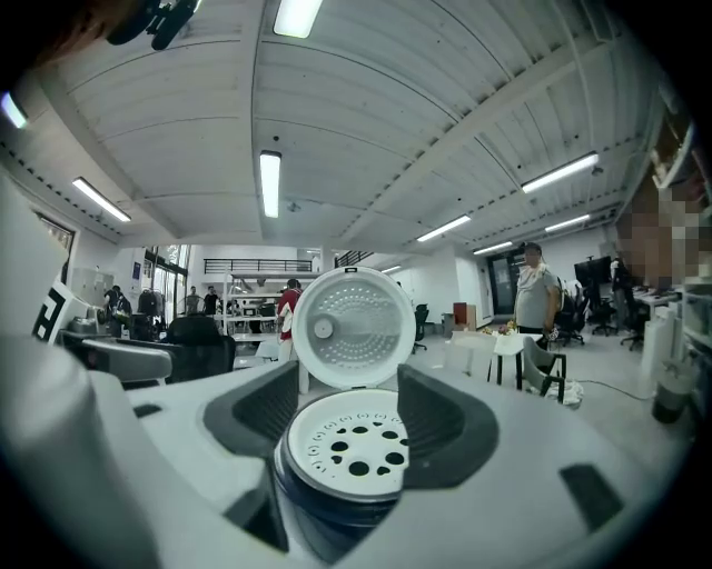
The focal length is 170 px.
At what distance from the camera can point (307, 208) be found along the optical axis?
2715mm

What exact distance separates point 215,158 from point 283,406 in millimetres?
2402

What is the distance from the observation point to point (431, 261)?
493.5cm

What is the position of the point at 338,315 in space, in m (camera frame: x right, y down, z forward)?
(-0.018, 0.067, 0.357)

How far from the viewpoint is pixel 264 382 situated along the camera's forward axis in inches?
2.41

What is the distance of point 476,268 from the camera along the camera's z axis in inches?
186.34

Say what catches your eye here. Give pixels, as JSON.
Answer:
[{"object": "tray", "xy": [348, 448]}]

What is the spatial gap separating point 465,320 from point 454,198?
333.9cm

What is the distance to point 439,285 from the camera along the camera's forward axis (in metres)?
4.779

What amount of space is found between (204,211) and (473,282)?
693.2cm

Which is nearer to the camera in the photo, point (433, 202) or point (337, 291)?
point (337, 291)

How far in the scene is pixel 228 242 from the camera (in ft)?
10.008

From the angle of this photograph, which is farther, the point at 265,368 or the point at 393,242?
the point at 393,242

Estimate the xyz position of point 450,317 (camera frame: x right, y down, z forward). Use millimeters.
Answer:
(2943, 954, 4307)

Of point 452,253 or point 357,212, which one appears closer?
point 357,212

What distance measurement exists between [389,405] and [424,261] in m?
5.470

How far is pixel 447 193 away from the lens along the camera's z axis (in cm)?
237.5

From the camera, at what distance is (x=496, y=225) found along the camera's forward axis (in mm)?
3320
